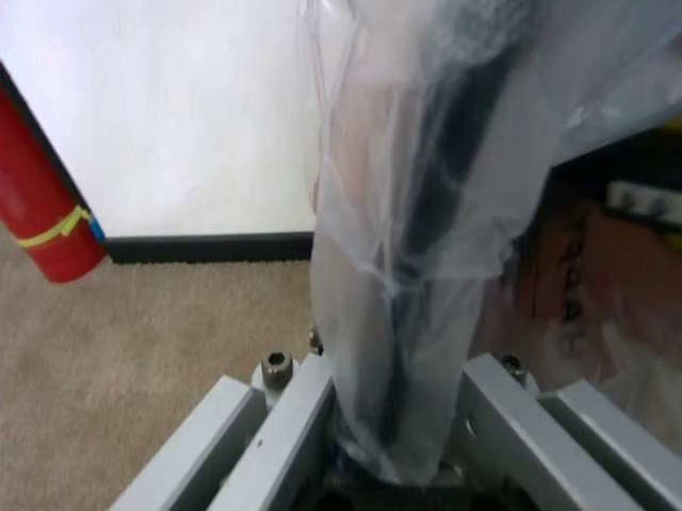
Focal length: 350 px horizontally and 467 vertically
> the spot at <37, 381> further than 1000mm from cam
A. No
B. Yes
A. No
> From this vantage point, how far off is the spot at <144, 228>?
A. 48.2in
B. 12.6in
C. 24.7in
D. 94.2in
C. 24.7in
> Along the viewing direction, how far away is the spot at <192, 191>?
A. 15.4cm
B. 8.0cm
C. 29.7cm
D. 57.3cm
D. 57.3cm
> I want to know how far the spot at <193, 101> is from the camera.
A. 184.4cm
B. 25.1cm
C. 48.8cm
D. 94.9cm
C. 48.8cm
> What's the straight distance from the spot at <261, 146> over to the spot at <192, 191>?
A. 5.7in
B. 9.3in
A. 5.7in
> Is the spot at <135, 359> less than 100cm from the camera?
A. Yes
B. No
A. Yes
